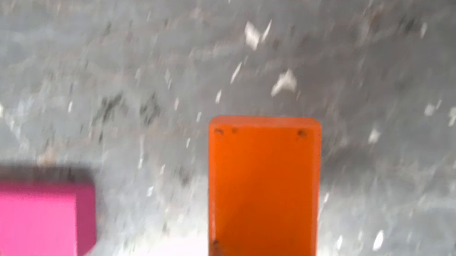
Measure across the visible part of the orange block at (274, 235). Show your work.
Actual size ~ 2.8 cm
Edge pixels: (209, 234), (316, 237)
Size in the image = sqrt((316 - 209)**2 + (237 - 234)**2) = 107 px
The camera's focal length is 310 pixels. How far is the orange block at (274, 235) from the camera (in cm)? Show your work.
Distance = focal length * actual size / size in the image = 310 * 2.8 / 107 = 8.1 cm
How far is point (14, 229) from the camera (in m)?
0.136
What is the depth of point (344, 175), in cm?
14.2
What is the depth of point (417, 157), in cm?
14.0
